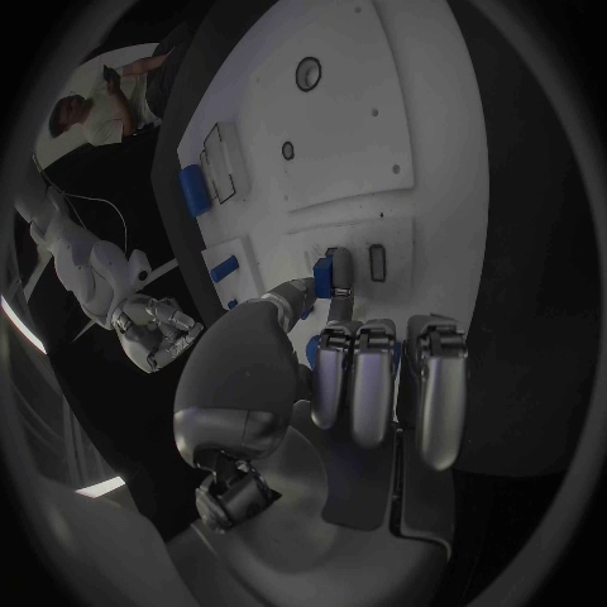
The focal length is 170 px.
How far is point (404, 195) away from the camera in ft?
0.308

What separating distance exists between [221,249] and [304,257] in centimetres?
15.1

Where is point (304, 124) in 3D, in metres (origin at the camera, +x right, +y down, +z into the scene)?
(-0.001, -0.106, 0.100)

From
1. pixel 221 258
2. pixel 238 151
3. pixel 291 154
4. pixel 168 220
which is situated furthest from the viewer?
pixel 168 220

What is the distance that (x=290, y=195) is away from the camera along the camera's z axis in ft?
0.448

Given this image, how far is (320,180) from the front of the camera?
0.378ft

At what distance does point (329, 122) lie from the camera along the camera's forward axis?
0.090 m

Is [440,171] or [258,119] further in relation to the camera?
[258,119]

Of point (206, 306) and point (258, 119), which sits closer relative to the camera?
point (258, 119)

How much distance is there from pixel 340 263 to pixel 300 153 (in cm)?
7.6

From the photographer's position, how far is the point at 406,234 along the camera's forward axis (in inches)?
3.85

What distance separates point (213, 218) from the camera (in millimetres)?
238

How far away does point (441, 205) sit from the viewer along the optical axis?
82mm

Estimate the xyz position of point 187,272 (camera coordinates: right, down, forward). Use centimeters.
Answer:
(-38.4, -8.4, 48.1)

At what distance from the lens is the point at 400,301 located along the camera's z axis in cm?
12.2

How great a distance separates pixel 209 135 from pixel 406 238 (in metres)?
0.211

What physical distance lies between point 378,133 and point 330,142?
3.3 cm

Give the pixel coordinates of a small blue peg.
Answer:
(324, 280)
